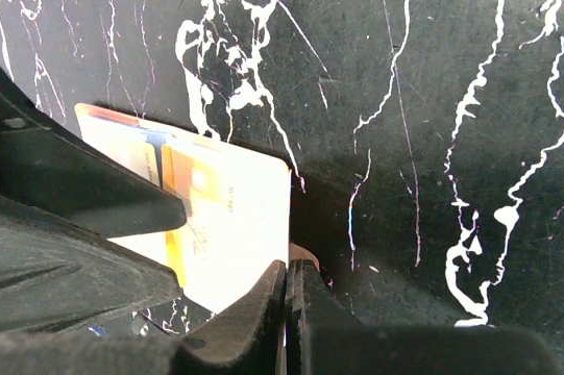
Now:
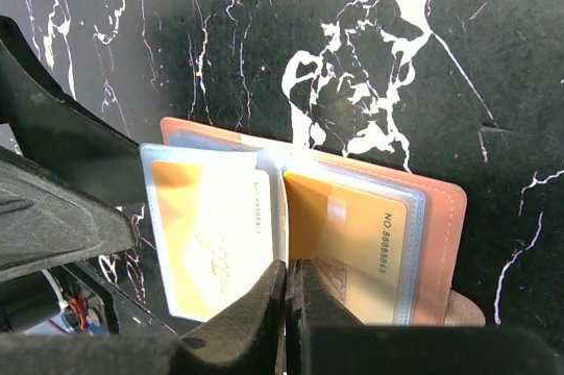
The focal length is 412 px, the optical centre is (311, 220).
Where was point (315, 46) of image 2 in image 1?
[196, 15]
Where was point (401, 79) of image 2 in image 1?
[261, 41]
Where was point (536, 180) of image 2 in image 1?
[362, 121]
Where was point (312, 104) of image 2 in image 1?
[199, 68]
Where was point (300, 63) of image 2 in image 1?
[187, 31]
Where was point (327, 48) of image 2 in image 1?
[205, 17]
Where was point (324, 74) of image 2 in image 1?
[206, 40]
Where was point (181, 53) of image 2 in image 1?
[96, 26]
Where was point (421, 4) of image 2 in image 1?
out of view
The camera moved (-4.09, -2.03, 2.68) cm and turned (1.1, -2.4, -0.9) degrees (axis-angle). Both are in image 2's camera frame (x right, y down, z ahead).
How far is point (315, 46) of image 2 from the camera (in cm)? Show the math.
In image 1: (196, 15)
Lens distortion: small
Corrected for the turn = (196, 15) rotated by (-1.1, 2.4, 0.9) degrees = (218, 25)
Shift in x = 218 - 315 = -97 px
Pixels from centre = 218 - 311 = -93 px
Depth = (focal length × move right - pixels from centre × move ahead) / shift = (412 × (-4.09) - (-93) × 2.68) / (-97) = (-1685.08 - (-249.24)) / (-97) = -1435.84 / (-97) = 14.8 cm
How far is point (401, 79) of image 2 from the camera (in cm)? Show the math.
In image 1: (261, 41)
Lens distortion: small
Corrected for the turn = (261, 41) rotated by (-1.1, 2.4, 0.9) degrees = (281, 50)
Shift in x = 281 - 401 = -120 px
Pixels from centre = 281 - 311 = -30 px
Depth = (focal length × move right - pixels from centre × move ahead) / shift = (412 × (-4.09) - (-30) × 2.68) / (-120) = (-1685.08 - (-80.4)) / (-120) = -1604.68 / (-120) = 13.4 cm
